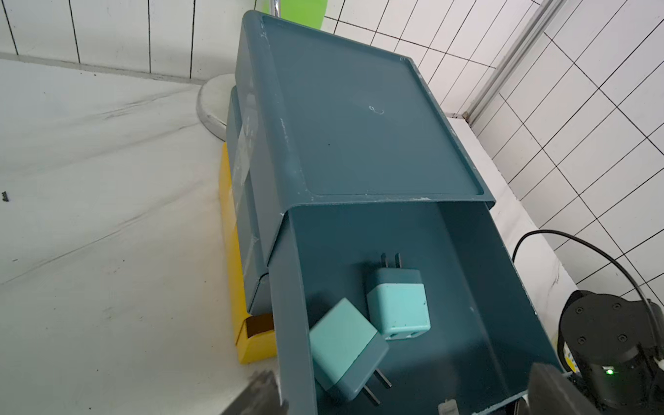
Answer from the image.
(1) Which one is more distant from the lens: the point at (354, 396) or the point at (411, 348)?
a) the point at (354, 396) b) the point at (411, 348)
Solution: b
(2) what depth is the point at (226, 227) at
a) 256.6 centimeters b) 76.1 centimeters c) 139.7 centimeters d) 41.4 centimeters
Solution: d
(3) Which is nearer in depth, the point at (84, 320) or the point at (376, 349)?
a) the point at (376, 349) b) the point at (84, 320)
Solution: a
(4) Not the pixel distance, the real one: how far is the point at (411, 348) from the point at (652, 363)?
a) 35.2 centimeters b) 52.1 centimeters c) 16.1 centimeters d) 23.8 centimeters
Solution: c
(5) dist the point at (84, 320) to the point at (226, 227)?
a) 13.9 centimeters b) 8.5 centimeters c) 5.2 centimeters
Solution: a
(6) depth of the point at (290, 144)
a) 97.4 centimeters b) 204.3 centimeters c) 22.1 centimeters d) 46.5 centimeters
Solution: c
